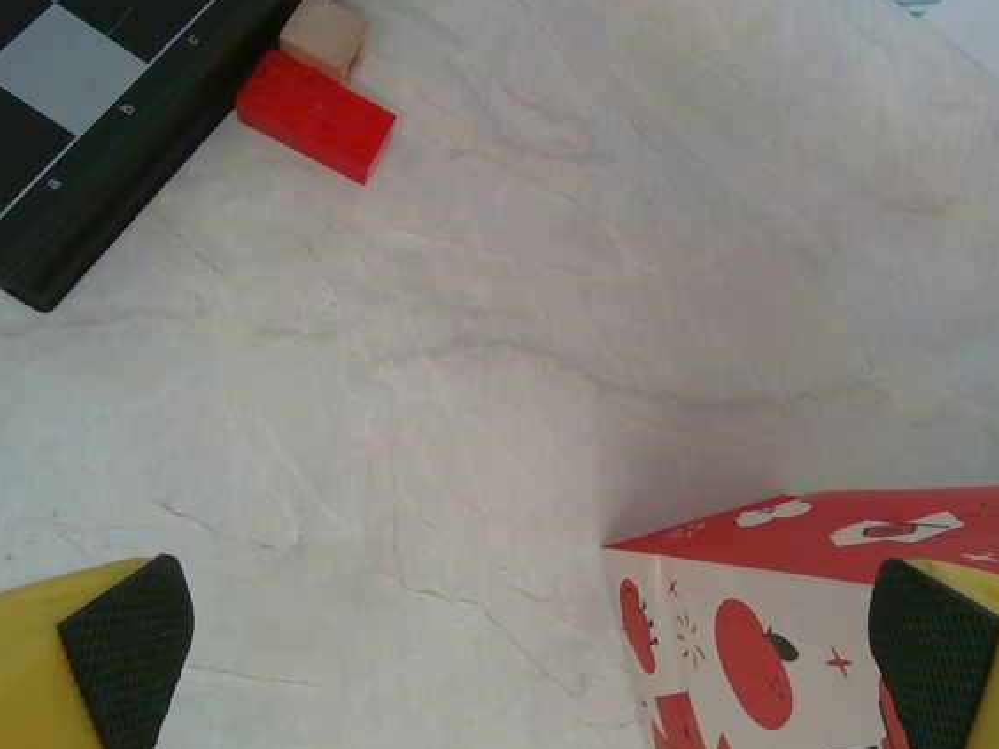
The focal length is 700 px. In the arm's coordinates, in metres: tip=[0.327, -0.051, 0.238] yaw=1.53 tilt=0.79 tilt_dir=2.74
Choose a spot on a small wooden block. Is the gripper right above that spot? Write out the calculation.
Small wooden block: at (325, 32)
Spot straight below the gripper: (351, 551)
Error right in the image ≈ -0.028 m
Error up in the image ≈ 0.223 m
Image right, in the arm's axes = (cos(yaw), sin(yaw)) = (cos(1.53), sin(1.53)) = (0.041, 0.999)
Image up, in the arm's axes = (-sin(yaw), cos(yaw)) = (-0.999, 0.041)
Move = error right × image right + error up × image up = -0.028 × (0.041, 0.999) + 0.223 × (-0.999, 0.041) = (-0.224, -0.019) m
New position = tip + move = (0.327, -0.051) + (-0.224, -0.019) = (0.103, -0.070) m
Length of the move = √((-0.224)² + (-0.019)²) = 0.225 m
Lined up (within 0.02 m)? 0.225 ≥ 0.02, so no
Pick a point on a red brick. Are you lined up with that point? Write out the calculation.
Red brick: at (317, 115)
Spot straight below the gripper: (351, 551)
Error right in the image ≈ -0.028 m
Error up in the image ≈ 0.188 m
Image right, in the arm's axes = (cos(yaw), sin(yaw)) = (cos(1.53), sin(1.53)) = (0.041, 0.999)
Image up, in the arm's axes = (-sin(yaw), cos(yaw)) = (-0.999, 0.041)
Move = error right × image right + error up × image up = -0.028 × (0.041, 0.999) + 0.188 × (-0.999, 0.041) = (-0.189, -0.020) m
New position = tip + move = (0.327, -0.051) + (-0.189, -0.020) = (0.138, -0.071) m
Length of the move = √((-0.189)² + (-0.020)²) = 0.190 m
Lined up (within 0.02 m)? 0.190 ≥ 0.02, so no
